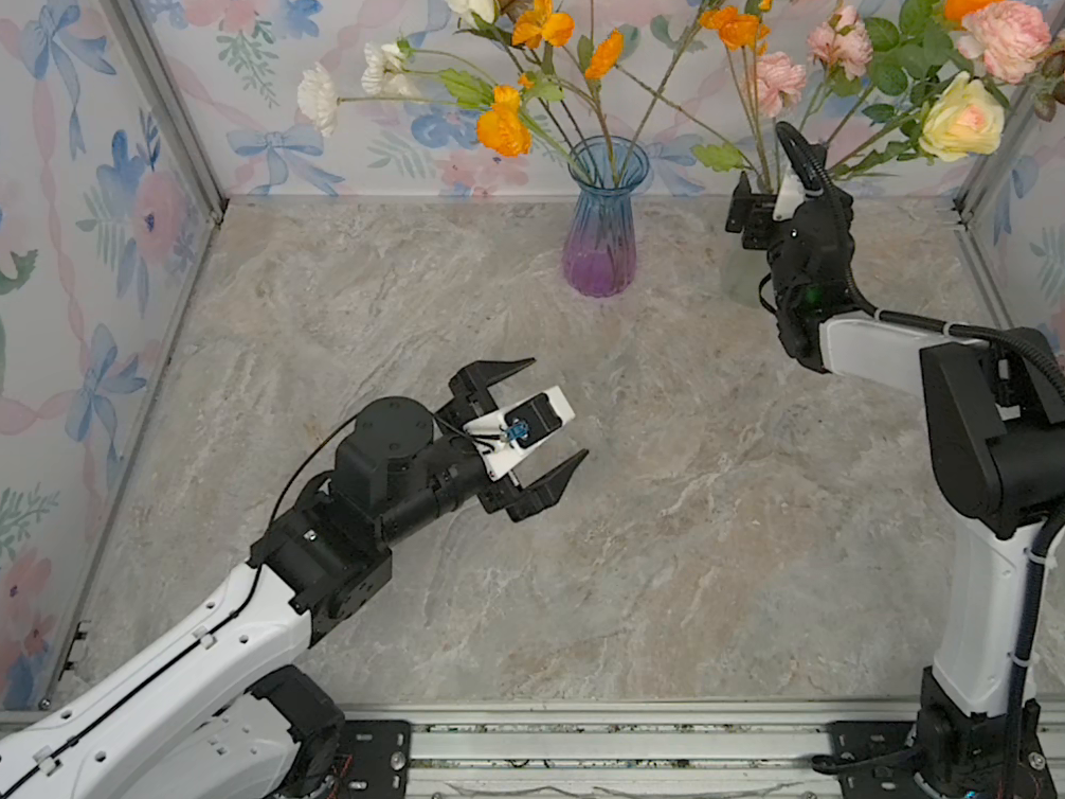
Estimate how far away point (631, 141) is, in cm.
99.0
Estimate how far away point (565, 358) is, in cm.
105.6
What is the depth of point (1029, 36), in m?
0.689
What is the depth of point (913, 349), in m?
0.641
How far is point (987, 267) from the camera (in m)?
1.220
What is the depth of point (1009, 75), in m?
0.709
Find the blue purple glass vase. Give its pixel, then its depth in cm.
(599, 261), 108.3 cm
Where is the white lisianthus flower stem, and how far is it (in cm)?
(393, 69), 81.1 cm
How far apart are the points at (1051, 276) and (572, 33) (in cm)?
74.6
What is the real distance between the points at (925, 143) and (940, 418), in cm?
26.1
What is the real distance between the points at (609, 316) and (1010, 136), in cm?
63.5
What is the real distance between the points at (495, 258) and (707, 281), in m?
0.310
